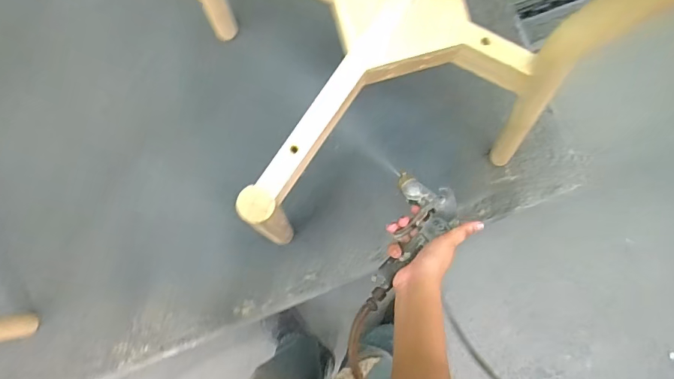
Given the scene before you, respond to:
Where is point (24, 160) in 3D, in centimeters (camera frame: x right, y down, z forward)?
(-60.2, -5.5, 90.8)

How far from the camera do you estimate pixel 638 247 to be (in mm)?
1271

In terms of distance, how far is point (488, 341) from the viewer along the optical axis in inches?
46.97

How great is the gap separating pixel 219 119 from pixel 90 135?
0.802ft

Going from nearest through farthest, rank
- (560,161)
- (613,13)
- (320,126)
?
(320,126) → (560,161) → (613,13)

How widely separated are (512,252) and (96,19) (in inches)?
46.04

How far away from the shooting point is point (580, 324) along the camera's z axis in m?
1.21

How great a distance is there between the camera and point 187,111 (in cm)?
95.0

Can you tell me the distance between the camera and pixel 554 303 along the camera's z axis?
4.034 feet

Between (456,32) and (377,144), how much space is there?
394 millimetres

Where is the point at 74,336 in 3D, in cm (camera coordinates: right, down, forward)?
(-50.3, 28.4, 88.1)

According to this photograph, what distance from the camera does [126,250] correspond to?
905mm

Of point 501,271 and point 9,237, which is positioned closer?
point 9,237

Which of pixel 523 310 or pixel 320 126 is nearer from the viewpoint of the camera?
pixel 320 126

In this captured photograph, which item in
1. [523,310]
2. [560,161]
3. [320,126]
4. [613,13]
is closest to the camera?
[320,126]

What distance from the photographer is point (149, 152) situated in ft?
3.07

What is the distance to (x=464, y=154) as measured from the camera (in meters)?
0.88

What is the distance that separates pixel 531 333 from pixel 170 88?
1128 mm

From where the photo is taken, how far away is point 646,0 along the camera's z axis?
1.40 meters

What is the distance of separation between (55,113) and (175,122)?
0.722ft

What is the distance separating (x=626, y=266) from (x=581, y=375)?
35.6cm

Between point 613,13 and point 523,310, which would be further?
point 613,13

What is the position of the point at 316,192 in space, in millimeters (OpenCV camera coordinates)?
(-37, 6, 883)
